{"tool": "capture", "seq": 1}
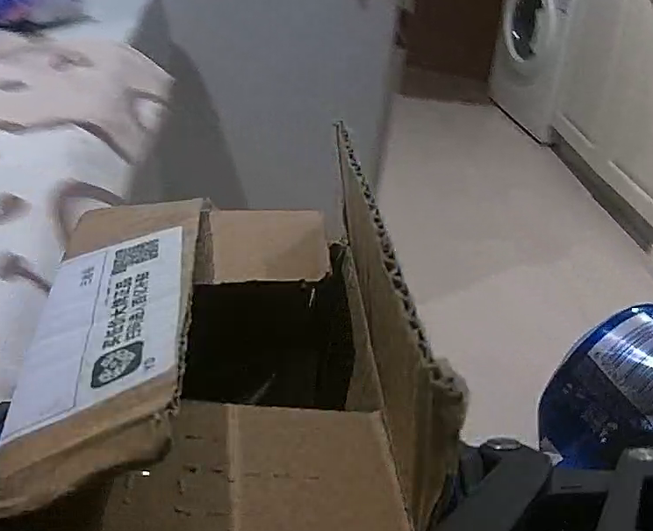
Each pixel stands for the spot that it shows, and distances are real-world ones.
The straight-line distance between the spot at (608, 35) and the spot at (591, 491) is 2.434 m.
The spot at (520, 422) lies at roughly 1.309 m from the camera.
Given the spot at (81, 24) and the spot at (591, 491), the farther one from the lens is the spot at (81, 24).
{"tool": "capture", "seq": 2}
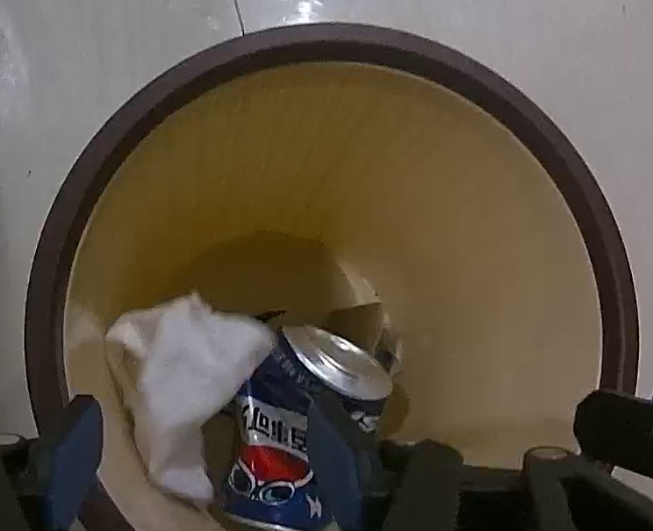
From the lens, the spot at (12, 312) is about 0.450 m away.
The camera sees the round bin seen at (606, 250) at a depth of 0.269 m.
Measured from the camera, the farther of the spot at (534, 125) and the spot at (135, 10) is the spot at (135, 10).
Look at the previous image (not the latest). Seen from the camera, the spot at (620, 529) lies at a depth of 0.077 m.
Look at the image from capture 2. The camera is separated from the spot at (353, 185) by 0.387 m.
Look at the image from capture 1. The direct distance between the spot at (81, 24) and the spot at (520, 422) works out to 1.117 m.
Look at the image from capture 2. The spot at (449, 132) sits 0.299 m from the camera.
